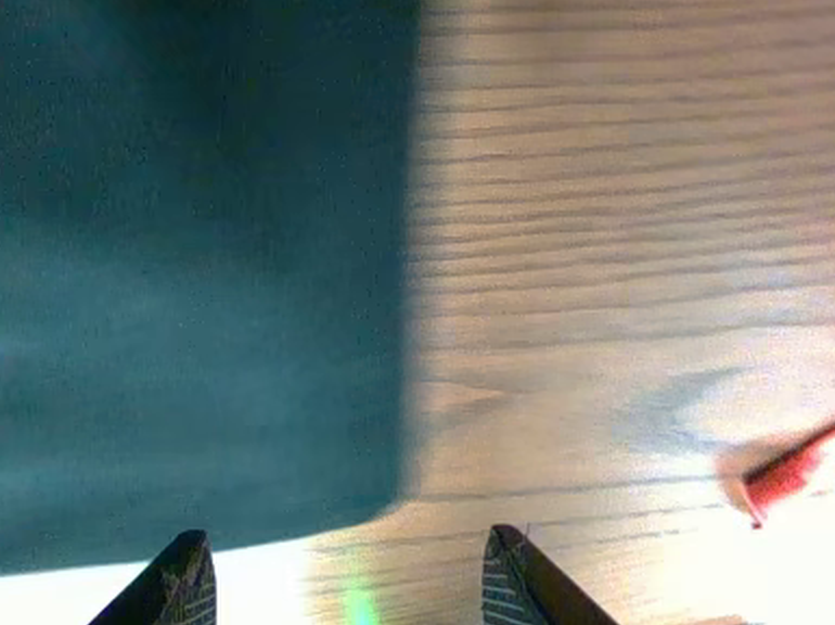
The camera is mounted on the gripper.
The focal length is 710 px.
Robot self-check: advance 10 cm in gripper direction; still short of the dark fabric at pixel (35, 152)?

No.

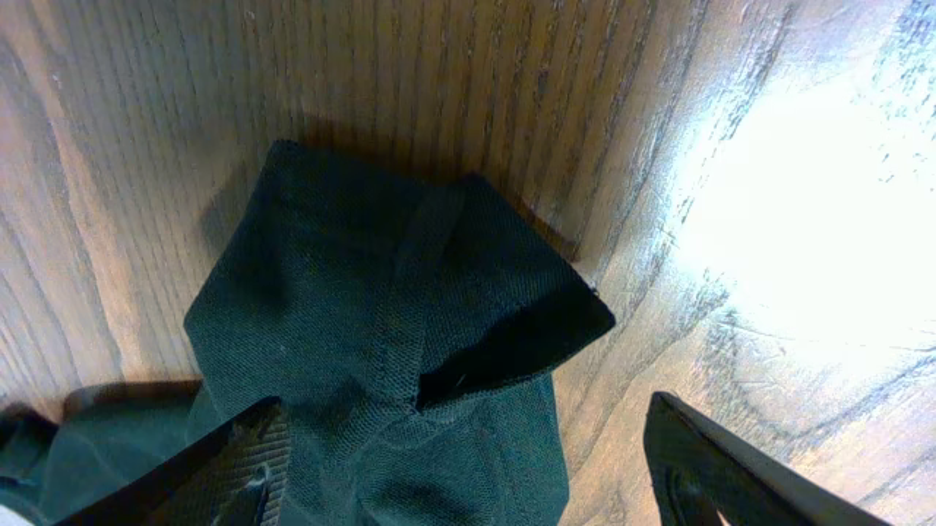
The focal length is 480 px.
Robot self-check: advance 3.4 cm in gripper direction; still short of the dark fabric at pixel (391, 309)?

No.

